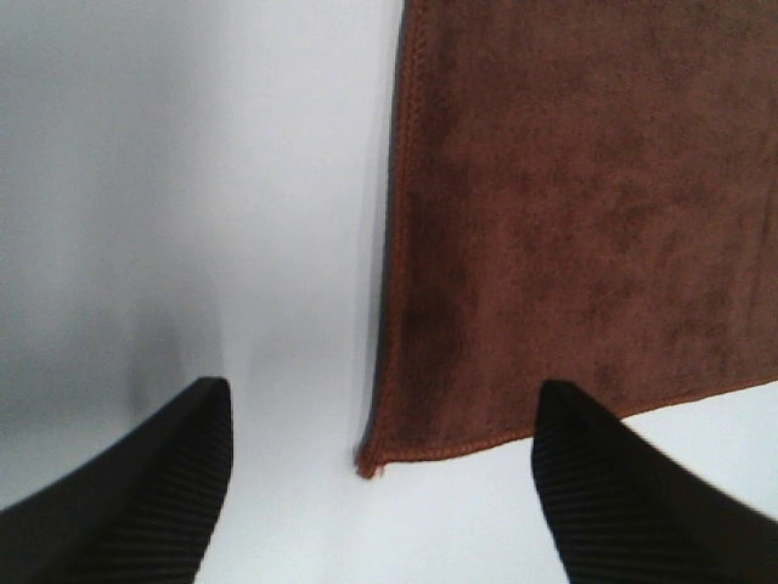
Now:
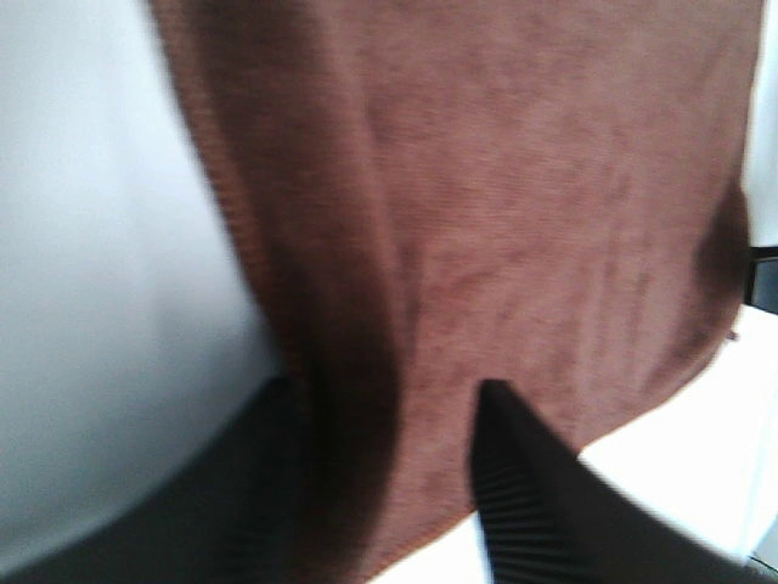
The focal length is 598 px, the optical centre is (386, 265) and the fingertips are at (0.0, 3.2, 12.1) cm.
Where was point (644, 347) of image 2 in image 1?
out of view
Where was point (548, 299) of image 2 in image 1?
[707, 242]
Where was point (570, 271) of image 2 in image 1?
[727, 222]
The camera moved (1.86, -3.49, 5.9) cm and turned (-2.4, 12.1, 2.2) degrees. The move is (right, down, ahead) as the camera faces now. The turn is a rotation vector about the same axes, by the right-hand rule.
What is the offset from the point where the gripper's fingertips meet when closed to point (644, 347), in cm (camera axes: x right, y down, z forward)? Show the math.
Match in image 1: out of view, so can't triangulate
Depth ≈ 26.9 cm
Right of the camera = (x − centre x) × depth / focal length = (644 − 386) × 26.9 / 598 = 11.6 cm
Down from the camera = (y − centre y) × depth / focal length = (347 − 265) × 26.9 / 598 = 3.7 cm
From the fingertips = (right, down, depth) − fingertips = (11.6, 3.7, 26.9) − (0.0, 3.2, 12.1) = (11.6, 0.5, 14.8) cm
If I closed now, would that point be between the fingertips? no
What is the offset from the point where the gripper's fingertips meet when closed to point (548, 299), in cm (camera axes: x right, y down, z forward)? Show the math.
Match in image 1: (707, 242)
Lens distortion: small
With the camera's turn undone = (707, 242) rotated by (2.4, -12.1, -2.2) degrees = (558, 211)
Parallax in y = 211 − 299 = -88 px
Pixels from centre = 211 − 265 = -54 px
Depth = (focal length × move down − pixels from centre × move ahead) / parallax = (598 × (-3.49) − (-54) × 5.9) / (-88) = (-2087.02 − (-318.6)) / (-88) = -1768.42 / (-88) = 20.1 cm
Right of the camera = (x − centre x) × depth / focal length = (548 − 386) × 20.1 / 598 = 5.4 cm
Down from the camera = (y − centre y) × depth / focal length = (299 − 265) × 20.1 / 598 = 1.1 cm
From the fingertips = (right, down, depth) − fingertips = (5.4, 1.1, 20.1) − (0.0, 3.2, 12.1) = (5.4, -2.1, 8.0) cm
If I closed now, would that point be between the fingertips? no
